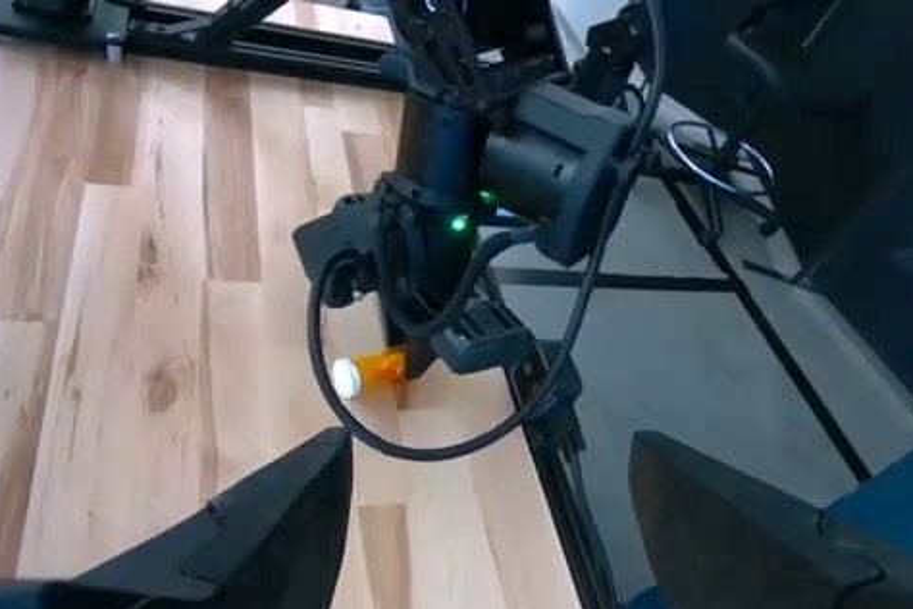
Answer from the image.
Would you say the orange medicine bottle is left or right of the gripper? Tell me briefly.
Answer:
Hmm, left.
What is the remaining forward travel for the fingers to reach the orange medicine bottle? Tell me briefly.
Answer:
I'd say 0.315 meters.
